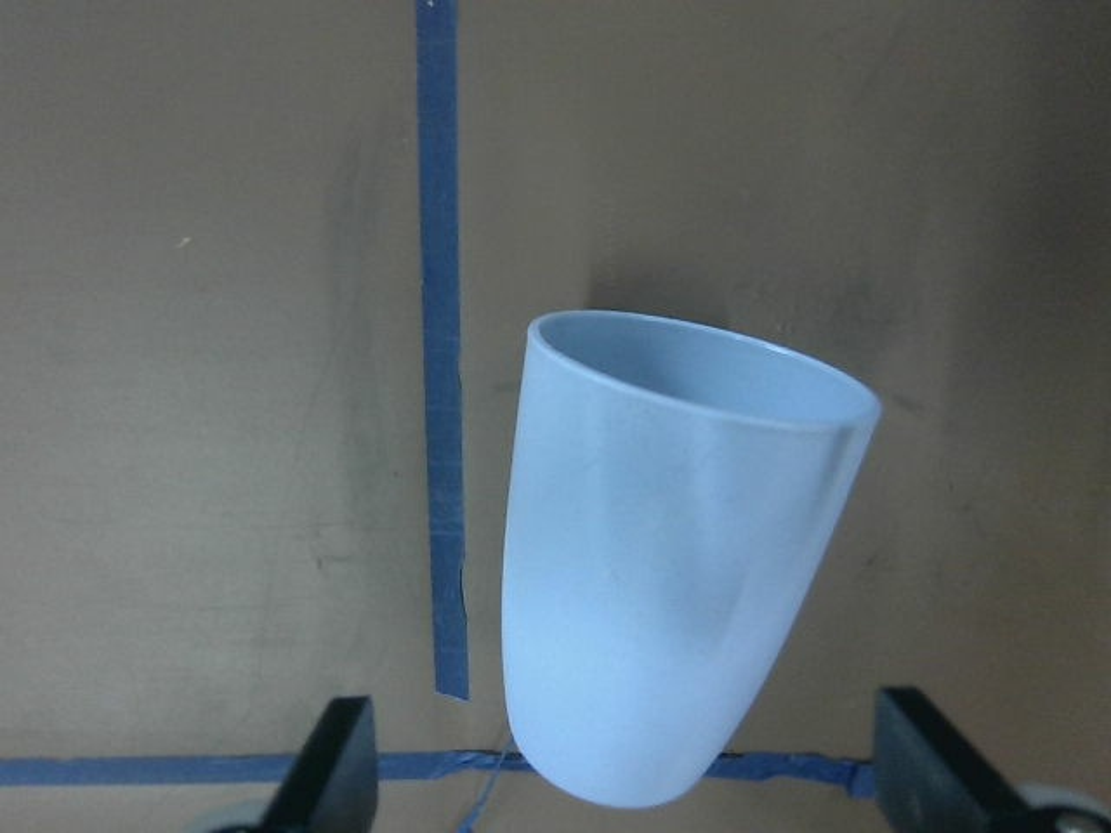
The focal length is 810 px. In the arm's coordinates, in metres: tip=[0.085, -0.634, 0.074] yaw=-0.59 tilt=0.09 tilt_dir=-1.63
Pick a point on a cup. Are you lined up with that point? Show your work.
Cup: pixel (688, 455)
Where the gripper would land: (614, 686)
Error right in the image ~ 0.012 m
Error up in the image ~ 0.052 m
Image right, in the arm's axes = (cos(yaw), sin(yaw)) = (cos(-0.59), sin(-0.59)) = (0.831, -0.556)
Image up, in the arm's axes = (-sin(yaw), cos(yaw)) = (0.556, 0.831)
Move = error right * image right + error up * image up = 0.012 * (0.831, -0.556) + 0.052 * (0.556, 0.831) = (0.039, 0.037) m
Target = tip + move = (0.085, -0.634) + (0.039, 0.037) = (0.124, -0.597) m
Distance to move = sqrt(0.039**2 + 0.037**2) = 0.054 m
Lined up (within 0.02 m)? 0.054 >= 0.02, so no
